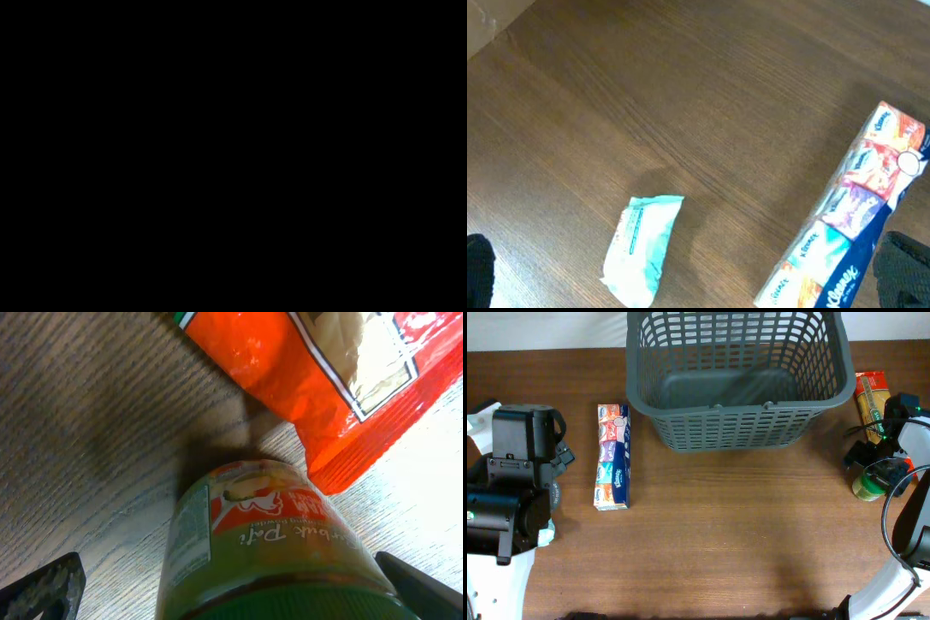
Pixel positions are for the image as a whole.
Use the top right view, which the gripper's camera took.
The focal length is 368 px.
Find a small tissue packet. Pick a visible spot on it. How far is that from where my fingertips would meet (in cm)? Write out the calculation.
Where the fingertips would meet: at (694, 254), depth ≈ 9.5 cm
Small tissue packet: at (640, 254), depth ≈ 38.6 cm
Forward = object depth − fingertip depth = 38.6 − 9.5 = 29.1 cm
Right of the fingertips ≈ -6.0 cm
Down from the fingertips ≈ 10.3 cm
Straight-line distance = √(forward² + right² + down²) = √(29.1² + (-6.0)² + 10.3²) = 31.4 cm
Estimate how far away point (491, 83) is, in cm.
54.2
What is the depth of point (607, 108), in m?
0.510
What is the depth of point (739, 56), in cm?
52.8
